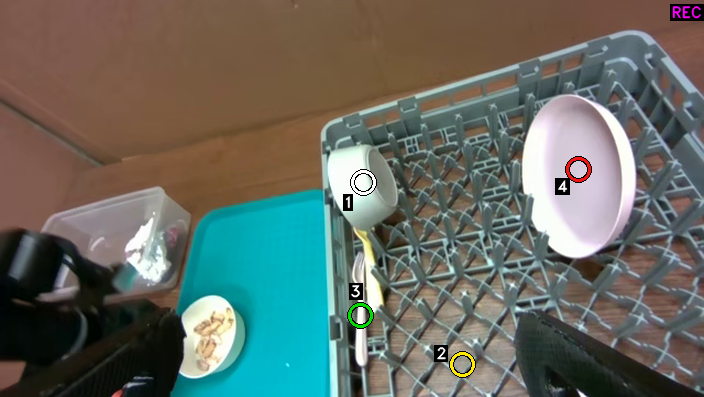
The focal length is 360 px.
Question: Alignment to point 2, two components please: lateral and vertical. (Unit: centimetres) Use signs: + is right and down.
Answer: 14.1, 30.4

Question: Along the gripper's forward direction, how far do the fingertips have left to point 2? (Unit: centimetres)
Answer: 24.8

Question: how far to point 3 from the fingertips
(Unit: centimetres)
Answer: 42.4

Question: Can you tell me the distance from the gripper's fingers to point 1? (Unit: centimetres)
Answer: 34.3

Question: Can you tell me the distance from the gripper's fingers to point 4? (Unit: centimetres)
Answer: 42.4

